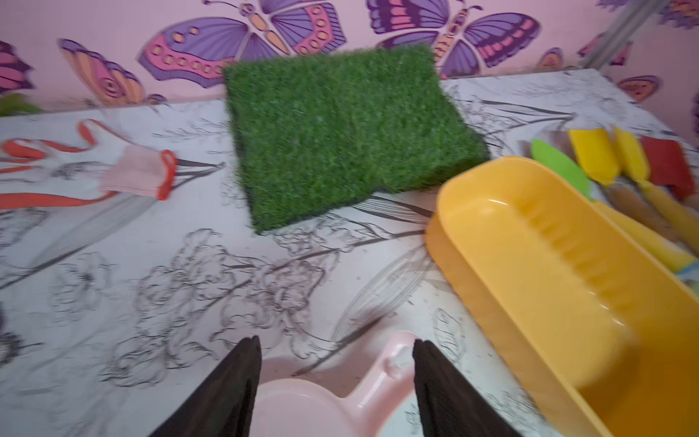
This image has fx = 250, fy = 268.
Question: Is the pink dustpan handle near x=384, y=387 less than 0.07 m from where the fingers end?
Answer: No.

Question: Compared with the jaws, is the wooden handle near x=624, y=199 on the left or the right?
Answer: Right.

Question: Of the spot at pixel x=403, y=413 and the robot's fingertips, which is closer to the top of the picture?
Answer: The robot's fingertips.

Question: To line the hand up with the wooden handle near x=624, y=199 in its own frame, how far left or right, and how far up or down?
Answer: 0.377 m right, 0.040 m down.

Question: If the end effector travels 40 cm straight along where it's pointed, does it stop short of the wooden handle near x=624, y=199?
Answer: No.

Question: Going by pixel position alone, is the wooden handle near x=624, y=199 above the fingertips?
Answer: Yes.

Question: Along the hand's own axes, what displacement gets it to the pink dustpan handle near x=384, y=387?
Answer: 0.036 m right, 0.108 m down, 0.049 m forward.

